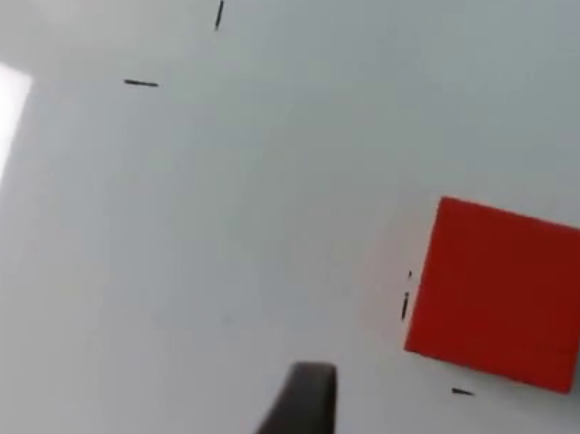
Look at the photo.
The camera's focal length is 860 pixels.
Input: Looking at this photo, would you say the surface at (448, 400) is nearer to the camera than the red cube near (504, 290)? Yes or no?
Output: No
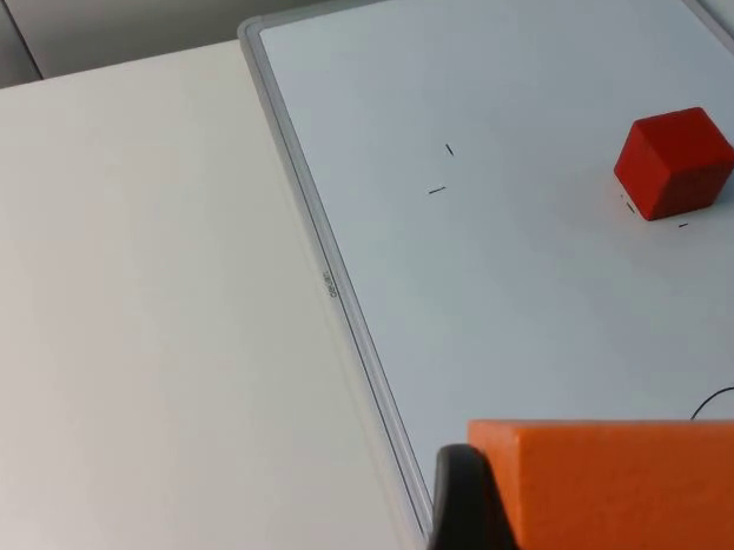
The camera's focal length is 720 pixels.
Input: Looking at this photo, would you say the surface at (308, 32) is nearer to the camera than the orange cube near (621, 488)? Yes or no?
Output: No
